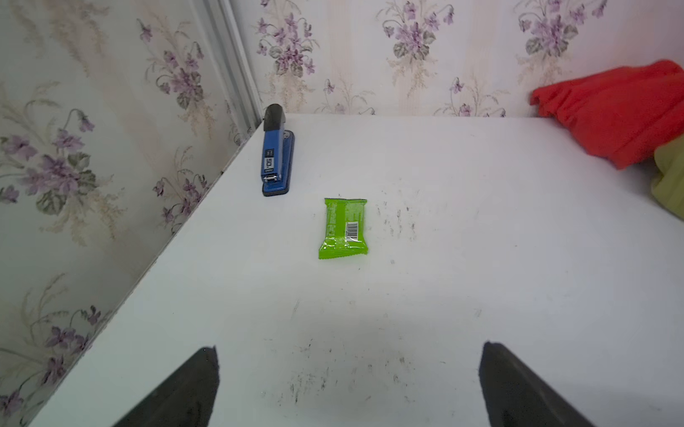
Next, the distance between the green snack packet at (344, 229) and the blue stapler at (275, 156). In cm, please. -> Around 14.8 cm, point to point.
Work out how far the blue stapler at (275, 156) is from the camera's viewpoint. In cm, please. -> About 39.3 cm.
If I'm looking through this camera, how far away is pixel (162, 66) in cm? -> Estimated at 40.6 cm.
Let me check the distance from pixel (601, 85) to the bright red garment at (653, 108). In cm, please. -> That's roughly 9.2 cm.
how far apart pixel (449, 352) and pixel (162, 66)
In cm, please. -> Around 49.2 cm, point to point.
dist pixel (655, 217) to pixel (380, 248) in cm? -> Estimated: 30.6 cm.
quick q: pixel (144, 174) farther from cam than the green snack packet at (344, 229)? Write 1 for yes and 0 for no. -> 1
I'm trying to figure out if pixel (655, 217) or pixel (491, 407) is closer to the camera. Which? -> Looks like pixel (491, 407).
